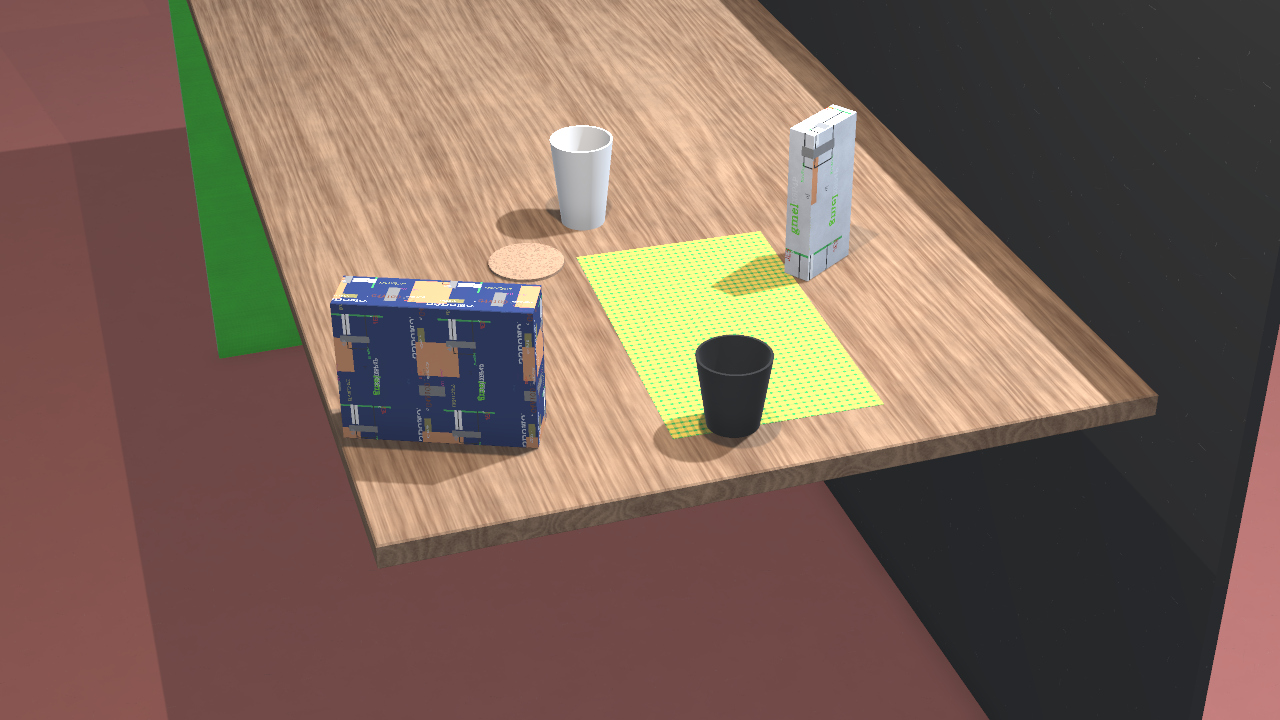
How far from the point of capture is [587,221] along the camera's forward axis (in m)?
2.450

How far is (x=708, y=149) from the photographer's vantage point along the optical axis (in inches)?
104.52

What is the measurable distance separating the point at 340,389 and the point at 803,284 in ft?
1.995

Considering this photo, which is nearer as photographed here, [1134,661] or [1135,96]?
[1135,96]

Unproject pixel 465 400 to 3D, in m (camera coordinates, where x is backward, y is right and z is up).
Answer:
(-2.021, -0.182, -0.042)

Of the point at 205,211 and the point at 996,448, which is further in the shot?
the point at 205,211

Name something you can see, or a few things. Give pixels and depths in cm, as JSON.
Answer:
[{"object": "cup", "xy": [582, 174], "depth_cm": 240.6}]

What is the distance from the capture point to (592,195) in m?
2.428

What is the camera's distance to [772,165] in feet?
8.569

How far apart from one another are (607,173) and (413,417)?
52.8 cm

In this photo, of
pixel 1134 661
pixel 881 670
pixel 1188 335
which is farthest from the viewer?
pixel 881 670

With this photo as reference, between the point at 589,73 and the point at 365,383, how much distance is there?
3.239ft

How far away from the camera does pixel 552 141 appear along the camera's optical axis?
242.2 centimetres

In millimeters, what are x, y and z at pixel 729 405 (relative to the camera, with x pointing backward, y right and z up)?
(-2029, 94, -48)

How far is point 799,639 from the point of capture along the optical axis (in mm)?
3169

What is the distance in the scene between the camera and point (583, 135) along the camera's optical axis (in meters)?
2.456

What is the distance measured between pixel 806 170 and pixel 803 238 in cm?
9.0

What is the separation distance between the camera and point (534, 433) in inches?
80.08
